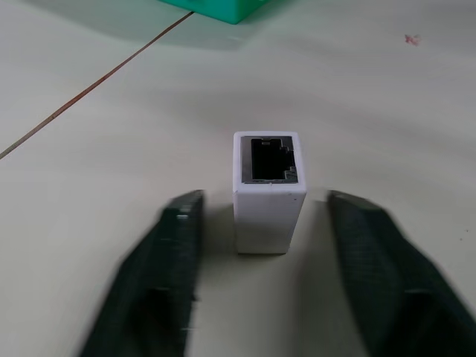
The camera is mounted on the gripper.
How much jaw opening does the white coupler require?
0.018 m
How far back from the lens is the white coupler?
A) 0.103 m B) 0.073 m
B
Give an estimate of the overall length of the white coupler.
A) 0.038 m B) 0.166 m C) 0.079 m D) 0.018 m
A
